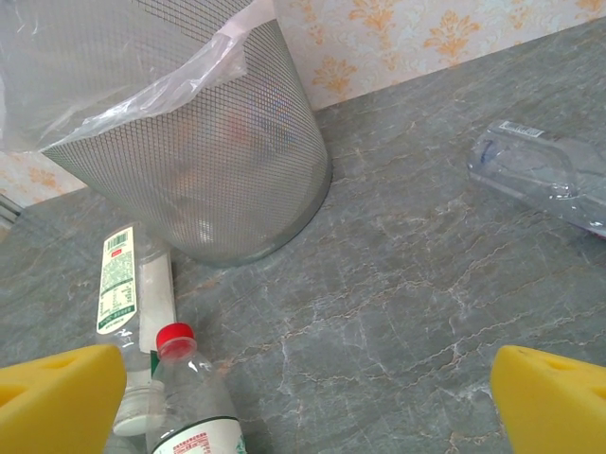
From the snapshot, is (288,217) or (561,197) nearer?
(561,197)

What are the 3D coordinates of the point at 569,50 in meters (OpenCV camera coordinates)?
(0.276, -0.182, 0.385)

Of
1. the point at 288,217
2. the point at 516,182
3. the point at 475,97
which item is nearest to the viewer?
the point at 516,182

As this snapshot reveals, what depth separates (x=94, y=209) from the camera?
0.601 metres

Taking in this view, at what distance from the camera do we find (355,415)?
262mm

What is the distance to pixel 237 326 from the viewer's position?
1.143 feet

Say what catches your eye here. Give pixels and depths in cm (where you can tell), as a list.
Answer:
- clear unlabelled bottle (540, 175)
- red-capped bottle (189, 397): 27.0 cm
- bin (189, 142): 27.3 cm
- green-white labelled bottle (123, 303): 33.5 cm

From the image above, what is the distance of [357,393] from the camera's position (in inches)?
10.63

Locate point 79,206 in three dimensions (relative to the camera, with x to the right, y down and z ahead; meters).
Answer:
(-0.389, -0.030, 0.628)

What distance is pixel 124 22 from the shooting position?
0.194 metres

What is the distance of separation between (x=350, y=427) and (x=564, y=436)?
21.6 cm

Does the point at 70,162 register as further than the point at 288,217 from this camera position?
No

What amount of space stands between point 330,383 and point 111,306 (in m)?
0.211

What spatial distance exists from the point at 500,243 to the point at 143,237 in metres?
0.364

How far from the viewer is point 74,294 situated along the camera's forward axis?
1.589 feet

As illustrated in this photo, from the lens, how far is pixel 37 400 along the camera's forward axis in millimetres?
65

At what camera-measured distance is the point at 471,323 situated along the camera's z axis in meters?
0.267

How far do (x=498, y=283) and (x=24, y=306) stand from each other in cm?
59.7
